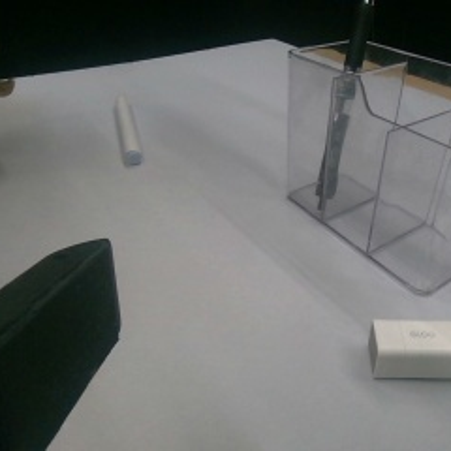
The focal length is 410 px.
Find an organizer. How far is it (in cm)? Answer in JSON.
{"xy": [436, 188], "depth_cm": 18.5}
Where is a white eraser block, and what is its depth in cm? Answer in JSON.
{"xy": [419, 350], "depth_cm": 17.0}
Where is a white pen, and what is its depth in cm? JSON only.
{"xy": [126, 126], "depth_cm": 37.8}
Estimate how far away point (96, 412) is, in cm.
16.8
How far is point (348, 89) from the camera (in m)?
0.207
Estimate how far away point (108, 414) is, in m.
0.167
